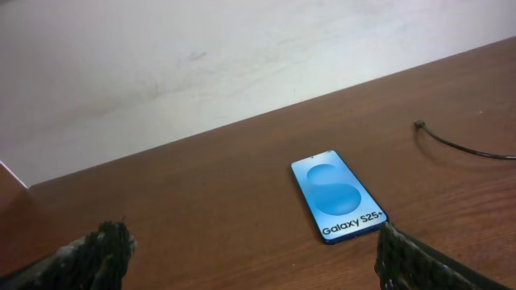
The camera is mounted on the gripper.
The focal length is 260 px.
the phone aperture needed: 74 mm
